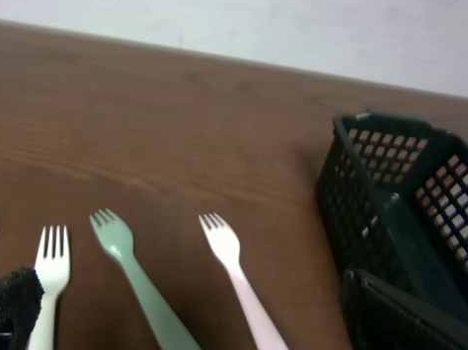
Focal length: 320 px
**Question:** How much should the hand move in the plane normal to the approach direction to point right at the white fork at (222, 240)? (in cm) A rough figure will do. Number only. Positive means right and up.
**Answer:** 3, -10

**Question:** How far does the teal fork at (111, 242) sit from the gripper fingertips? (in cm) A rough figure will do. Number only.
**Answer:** 18

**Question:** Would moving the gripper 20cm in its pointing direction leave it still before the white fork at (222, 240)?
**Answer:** No

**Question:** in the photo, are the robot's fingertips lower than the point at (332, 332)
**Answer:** No

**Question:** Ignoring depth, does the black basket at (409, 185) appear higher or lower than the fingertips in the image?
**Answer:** Higher

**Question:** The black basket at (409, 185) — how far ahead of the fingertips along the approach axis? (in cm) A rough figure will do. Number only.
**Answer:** 23

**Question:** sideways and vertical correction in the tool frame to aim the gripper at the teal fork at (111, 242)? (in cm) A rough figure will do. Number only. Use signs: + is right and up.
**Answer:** -6, -9

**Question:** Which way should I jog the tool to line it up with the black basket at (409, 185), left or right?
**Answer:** right

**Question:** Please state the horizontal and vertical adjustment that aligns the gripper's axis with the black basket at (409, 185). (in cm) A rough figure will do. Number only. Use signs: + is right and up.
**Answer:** 24, -9

